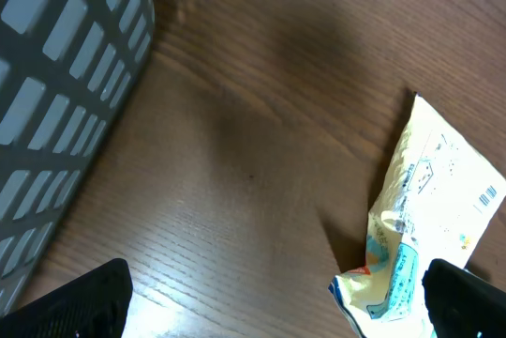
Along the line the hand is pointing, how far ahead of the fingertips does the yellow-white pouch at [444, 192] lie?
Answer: 5.7 in
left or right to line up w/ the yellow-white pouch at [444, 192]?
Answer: Right
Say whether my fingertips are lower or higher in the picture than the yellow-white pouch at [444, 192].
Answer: Lower
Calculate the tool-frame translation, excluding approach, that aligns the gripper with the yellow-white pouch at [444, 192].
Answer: 5.5 in to the right / 2.1 in down
